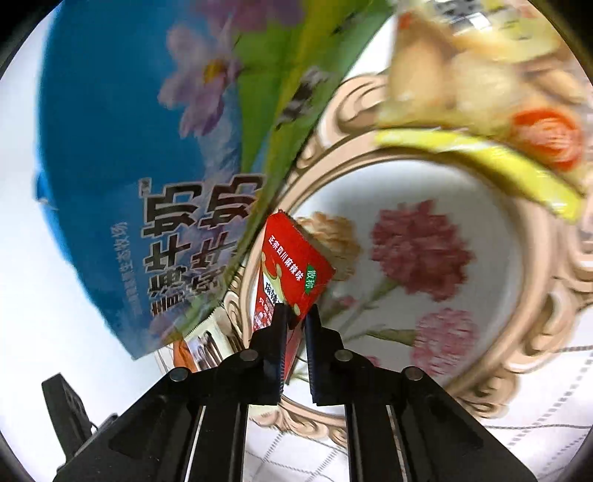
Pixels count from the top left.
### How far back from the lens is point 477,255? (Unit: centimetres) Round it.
Approximately 7 centimetres

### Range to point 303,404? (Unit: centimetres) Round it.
Approximately 15 centimetres

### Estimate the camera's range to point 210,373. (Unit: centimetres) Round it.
Approximately 7 centimetres

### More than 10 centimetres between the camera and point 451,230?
No

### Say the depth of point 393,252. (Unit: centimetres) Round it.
Approximately 9 centimetres

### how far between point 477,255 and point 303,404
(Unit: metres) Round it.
Approximately 0.16 metres

